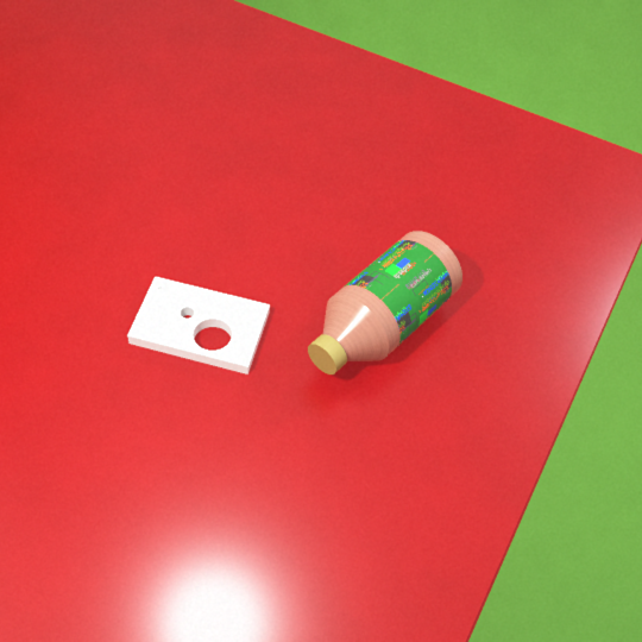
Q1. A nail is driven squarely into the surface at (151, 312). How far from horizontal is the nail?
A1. around 90 deg

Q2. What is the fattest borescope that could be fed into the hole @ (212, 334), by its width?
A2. around 3 centimetres

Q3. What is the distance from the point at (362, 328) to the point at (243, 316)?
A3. around 11 centimetres

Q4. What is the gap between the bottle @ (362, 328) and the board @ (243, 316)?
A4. around 5 centimetres

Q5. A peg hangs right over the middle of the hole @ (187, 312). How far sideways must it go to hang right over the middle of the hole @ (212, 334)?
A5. around 3 centimetres

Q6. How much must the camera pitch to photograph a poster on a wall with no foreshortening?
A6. around 54 deg

